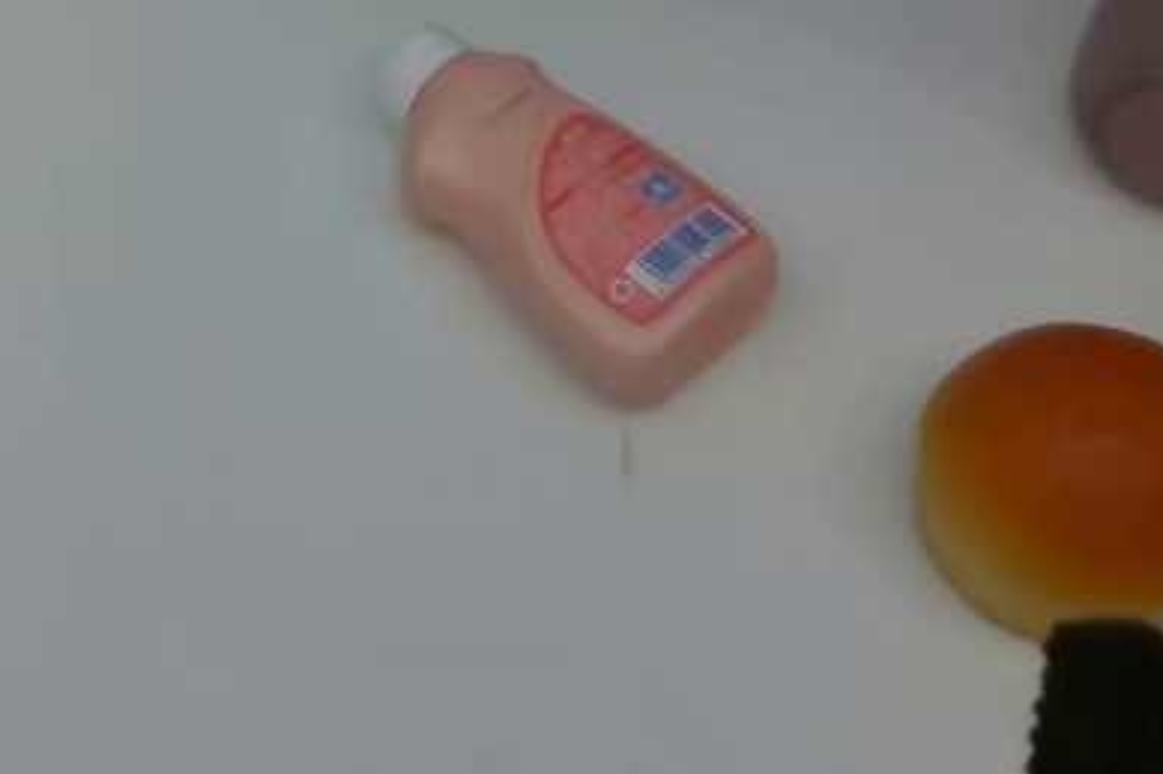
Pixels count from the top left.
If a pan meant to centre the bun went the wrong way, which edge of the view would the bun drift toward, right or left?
right
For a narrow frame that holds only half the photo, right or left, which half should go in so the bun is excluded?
left
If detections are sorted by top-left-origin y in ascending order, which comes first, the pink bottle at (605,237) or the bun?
the pink bottle
